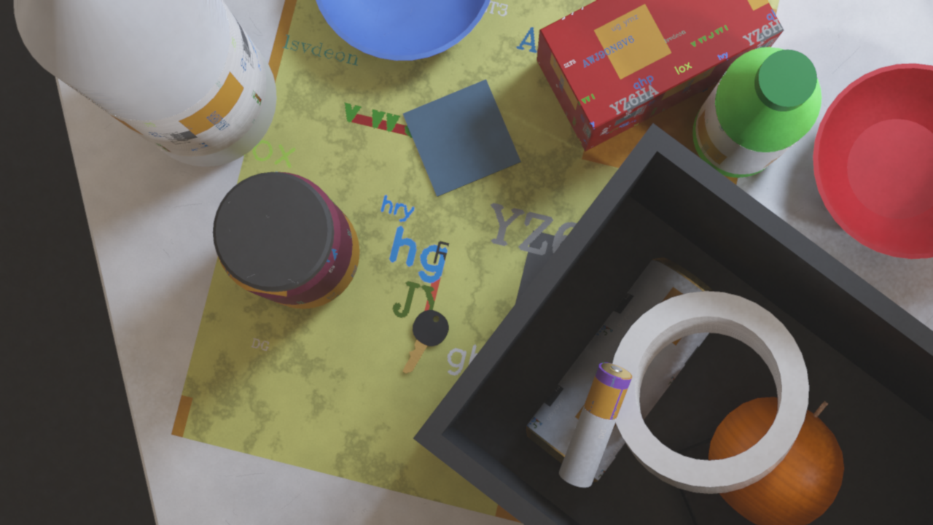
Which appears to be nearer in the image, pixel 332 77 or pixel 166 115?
pixel 166 115

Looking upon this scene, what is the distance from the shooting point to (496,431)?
884mm

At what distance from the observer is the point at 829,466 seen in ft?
2.596

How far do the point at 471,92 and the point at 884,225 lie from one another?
0.268 meters

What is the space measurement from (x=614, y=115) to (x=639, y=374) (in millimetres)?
151

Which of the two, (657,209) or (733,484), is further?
(657,209)

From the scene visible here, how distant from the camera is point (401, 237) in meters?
0.899

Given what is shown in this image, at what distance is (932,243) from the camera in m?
0.866

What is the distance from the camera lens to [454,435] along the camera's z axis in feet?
2.619

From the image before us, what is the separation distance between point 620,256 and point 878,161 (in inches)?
6.71

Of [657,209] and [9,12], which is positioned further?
[9,12]

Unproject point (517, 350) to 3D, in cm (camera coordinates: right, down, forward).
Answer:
(3.1, 5.4, 88.8)

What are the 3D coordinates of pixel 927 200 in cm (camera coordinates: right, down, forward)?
(28.5, -3.8, 88.9)

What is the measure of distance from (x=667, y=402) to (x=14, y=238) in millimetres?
987

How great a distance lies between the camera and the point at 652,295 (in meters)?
0.840

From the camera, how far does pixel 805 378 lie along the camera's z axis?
0.744 m

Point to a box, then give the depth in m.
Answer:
[645, 57], 0.826 m

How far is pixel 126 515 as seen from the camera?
1599 millimetres
